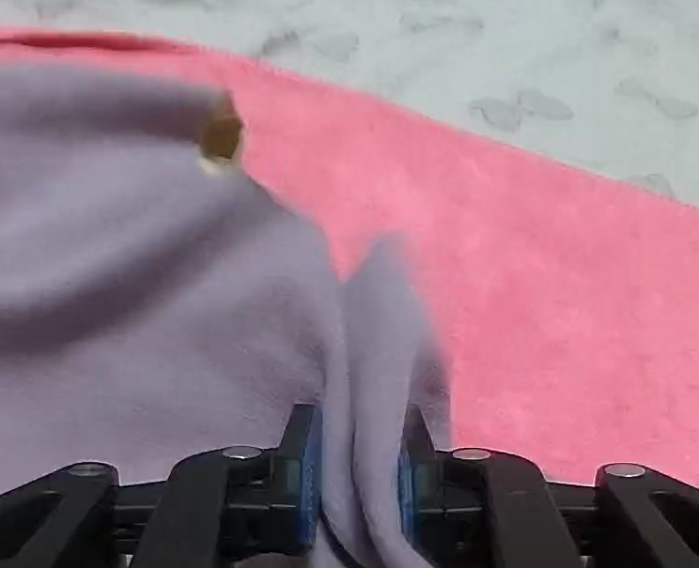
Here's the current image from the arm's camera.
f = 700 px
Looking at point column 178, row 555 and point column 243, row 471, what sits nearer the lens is point column 178, row 555.
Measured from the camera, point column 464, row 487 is 96 mm away.
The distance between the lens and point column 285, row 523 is 88 mm.
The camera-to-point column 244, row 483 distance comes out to 94 mm.
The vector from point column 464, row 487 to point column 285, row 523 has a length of 26 mm.
